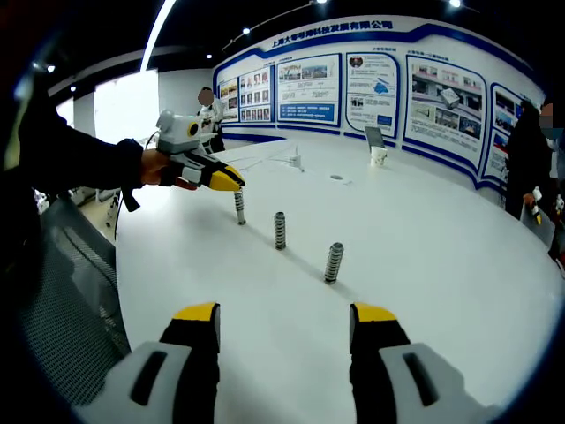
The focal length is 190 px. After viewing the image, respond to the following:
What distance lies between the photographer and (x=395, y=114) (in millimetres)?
1539

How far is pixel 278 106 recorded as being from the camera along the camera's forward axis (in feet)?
8.627

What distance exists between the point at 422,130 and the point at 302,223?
1.995 m

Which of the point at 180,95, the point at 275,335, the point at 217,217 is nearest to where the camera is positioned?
the point at 275,335

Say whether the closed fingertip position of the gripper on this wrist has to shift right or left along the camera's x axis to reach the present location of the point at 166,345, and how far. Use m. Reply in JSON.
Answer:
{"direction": "left", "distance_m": 0.054}

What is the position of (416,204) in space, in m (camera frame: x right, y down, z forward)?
(0.350, -0.037, 0.409)

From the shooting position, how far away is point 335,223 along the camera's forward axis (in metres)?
0.333

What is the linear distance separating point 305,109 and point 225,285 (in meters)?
2.706

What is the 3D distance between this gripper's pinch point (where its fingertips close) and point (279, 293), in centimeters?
8.4

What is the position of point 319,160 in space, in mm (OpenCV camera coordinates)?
(137, -237, 728)

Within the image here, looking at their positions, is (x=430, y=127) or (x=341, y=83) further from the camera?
(x=341, y=83)

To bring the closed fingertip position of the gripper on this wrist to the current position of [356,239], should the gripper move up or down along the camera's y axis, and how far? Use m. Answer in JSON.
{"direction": "up", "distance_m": 0.026}

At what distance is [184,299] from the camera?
186mm

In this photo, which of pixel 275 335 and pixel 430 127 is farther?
pixel 430 127

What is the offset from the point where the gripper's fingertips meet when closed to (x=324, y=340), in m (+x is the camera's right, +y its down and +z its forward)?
(0.034, 0.059, 0.027)

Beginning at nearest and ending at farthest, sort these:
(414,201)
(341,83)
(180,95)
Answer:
(414,201), (341,83), (180,95)

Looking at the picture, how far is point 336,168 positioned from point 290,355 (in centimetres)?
61.3

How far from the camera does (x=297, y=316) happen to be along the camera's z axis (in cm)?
17.8

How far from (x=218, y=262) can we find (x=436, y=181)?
88.1cm

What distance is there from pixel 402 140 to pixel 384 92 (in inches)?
22.76

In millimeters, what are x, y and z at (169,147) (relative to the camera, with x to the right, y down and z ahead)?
(-190, -114, 244)

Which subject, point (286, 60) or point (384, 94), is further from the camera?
point (286, 60)

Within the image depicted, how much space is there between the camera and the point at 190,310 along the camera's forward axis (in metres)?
0.085

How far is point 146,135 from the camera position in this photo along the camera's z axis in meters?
2.971

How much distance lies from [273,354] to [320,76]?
271.5 centimetres

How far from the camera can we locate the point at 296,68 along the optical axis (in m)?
2.064

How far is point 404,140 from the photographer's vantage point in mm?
1599
